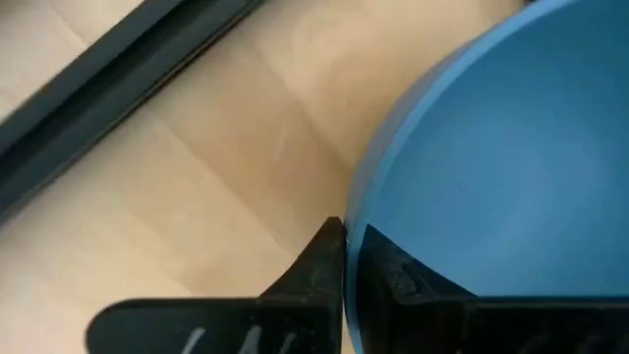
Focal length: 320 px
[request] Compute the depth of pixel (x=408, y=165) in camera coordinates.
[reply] It's roughly 0.120 metres from the lens.
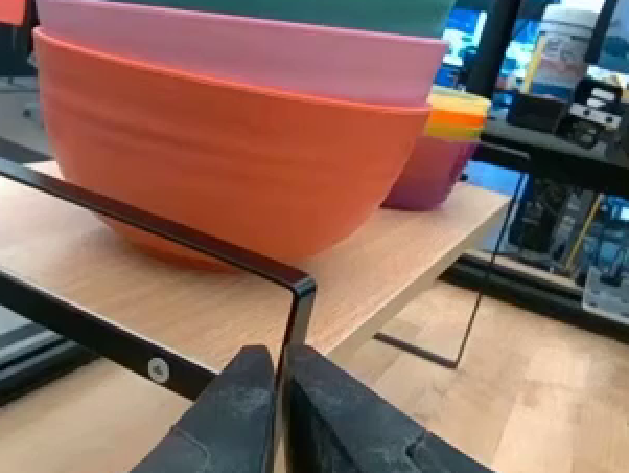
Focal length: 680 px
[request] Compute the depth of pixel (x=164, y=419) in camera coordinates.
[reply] It's roughly 0.400 metres from the lens.
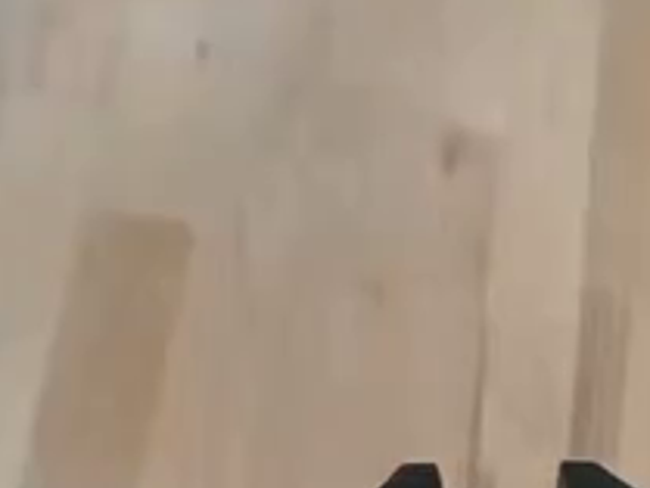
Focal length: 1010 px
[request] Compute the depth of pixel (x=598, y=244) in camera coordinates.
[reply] It's roughly 0.495 metres from the lens.
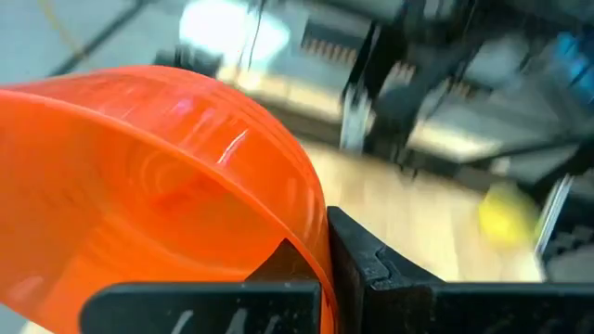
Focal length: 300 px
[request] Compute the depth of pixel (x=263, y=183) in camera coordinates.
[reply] It's roughly 0.078 metres from the lens.
